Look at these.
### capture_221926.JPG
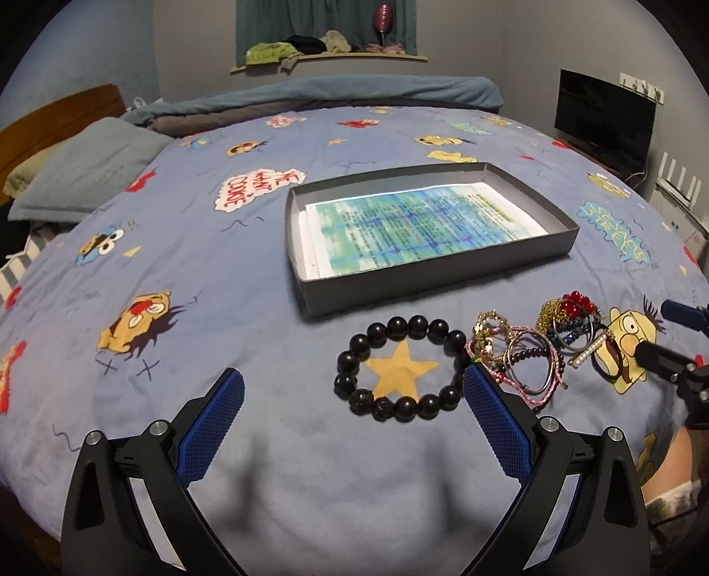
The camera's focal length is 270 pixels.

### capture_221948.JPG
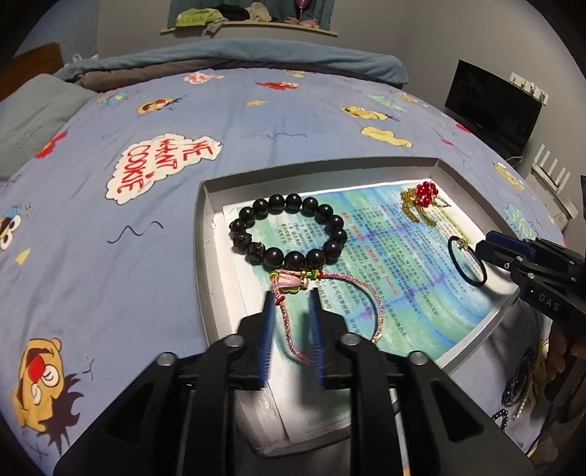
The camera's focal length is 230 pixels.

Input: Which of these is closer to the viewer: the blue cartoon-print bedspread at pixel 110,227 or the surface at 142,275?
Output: The surface at 142,275.
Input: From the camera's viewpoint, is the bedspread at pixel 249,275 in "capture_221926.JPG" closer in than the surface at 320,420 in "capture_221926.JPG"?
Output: No.
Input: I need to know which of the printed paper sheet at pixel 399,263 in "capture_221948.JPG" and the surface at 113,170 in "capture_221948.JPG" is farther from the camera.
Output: The surface at 113,170 in "capture_221948.JPG".
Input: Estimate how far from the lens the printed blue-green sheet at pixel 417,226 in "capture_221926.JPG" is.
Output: Approximately 29.0 cm.
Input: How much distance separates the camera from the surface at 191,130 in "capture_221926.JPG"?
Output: Approximately 86.7 cm.
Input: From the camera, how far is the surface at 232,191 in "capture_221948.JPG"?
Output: Approximately 18.6 cm.
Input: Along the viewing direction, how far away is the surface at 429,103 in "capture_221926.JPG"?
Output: Approximately 97.7 cm.
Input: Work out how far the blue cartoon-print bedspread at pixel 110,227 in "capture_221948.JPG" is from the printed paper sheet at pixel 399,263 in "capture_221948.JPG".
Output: Approximately 26.3 cm.
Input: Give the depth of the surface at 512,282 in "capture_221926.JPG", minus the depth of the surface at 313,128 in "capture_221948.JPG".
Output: -11.1 cm.
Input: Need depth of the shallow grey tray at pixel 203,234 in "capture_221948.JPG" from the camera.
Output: Approximately 14.9 cm.
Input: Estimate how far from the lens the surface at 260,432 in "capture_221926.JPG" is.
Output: Approximately 14.7 cm.
